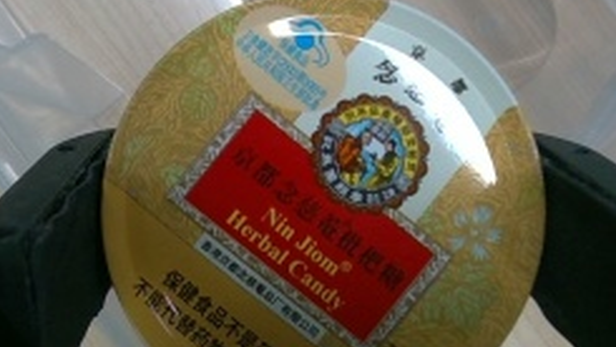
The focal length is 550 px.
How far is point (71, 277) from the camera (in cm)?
7.5
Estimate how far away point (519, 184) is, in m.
0.080
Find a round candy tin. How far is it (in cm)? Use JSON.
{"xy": [323, 189], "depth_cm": 7.8}
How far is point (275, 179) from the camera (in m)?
0.078
